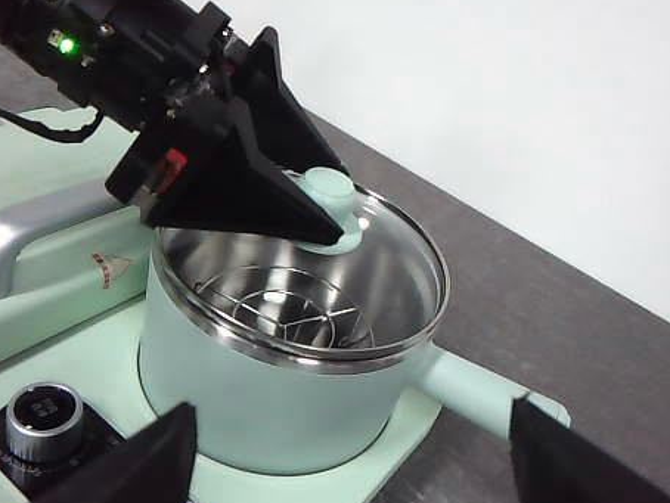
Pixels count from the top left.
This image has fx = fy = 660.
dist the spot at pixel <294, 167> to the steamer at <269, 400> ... 128 millimetres
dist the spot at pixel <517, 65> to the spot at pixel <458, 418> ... 375 millimetres
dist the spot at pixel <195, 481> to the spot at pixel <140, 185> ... 149 millimetres
